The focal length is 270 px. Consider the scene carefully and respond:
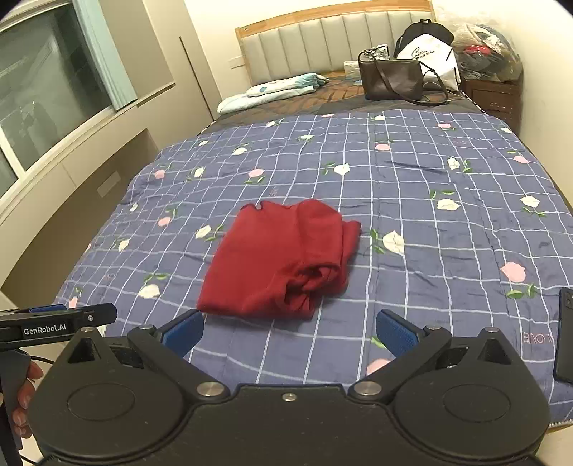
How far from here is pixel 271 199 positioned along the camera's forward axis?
2.203ft

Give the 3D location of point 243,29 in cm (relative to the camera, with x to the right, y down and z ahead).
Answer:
(-37.6, -173.9, 158.0)

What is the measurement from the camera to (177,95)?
1.736 metres

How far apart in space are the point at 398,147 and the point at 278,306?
581 millimetres

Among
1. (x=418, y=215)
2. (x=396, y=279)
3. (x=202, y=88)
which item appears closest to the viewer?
(x=396, y=279)

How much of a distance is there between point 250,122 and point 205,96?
47.12 inches

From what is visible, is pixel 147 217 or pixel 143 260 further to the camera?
pixel 147 217

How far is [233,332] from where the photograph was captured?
426mm

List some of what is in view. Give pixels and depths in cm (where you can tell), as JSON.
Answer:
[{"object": "loose roll", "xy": [312, 283], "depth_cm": 40.8}, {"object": "dark phone-like slab", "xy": [566, 333]}]

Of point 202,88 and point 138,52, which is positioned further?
point 202,88

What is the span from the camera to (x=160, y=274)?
1.907 ft

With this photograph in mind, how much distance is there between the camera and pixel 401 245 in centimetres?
45.9

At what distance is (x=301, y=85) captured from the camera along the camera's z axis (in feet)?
4.596

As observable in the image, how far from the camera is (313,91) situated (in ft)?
4.687

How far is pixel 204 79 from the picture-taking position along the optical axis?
200.4cm

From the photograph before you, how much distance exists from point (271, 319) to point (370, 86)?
1.194 meters

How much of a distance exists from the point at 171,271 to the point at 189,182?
16.66 inches

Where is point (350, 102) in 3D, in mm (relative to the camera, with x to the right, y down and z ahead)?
(294, -713, 1158)
